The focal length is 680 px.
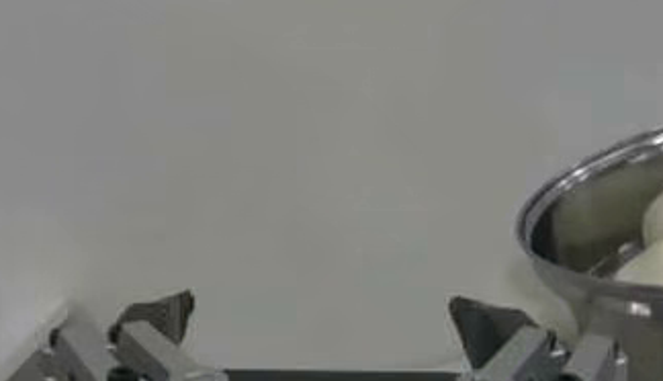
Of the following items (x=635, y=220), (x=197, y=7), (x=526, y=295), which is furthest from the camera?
(x=526, y=295)

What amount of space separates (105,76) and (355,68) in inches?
10.26

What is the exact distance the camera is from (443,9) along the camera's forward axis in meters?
0.674

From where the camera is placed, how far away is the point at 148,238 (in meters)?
0.726

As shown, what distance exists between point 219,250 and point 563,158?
0.373 metres

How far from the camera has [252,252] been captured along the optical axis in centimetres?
72.8

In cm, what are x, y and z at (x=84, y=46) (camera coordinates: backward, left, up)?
(-68.4, 25.8, 15.0)

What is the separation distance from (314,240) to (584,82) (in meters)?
0.320

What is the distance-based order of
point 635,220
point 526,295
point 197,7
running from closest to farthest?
point 635,220 < point 197,7 < point 526,295

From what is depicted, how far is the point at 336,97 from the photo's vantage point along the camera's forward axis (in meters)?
0.694

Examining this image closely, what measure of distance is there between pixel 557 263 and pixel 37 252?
0.546 metres

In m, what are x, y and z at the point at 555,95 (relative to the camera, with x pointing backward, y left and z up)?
(-0.693, -0.227, 0.097)

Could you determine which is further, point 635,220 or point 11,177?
point 11,177

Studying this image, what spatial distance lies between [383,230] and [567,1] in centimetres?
29.6

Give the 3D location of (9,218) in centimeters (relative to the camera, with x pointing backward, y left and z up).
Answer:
(-72.2, 35.3, -3.0)

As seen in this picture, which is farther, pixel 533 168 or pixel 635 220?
pixel 533 168

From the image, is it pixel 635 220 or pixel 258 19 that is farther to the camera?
pixel 258 19

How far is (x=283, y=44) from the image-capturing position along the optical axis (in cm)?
68.3

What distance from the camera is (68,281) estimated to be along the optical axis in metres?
0.736

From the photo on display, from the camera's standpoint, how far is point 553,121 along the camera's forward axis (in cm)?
69.9

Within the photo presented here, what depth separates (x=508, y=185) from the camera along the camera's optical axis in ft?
2.339

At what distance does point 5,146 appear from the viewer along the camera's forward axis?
2.317 feet
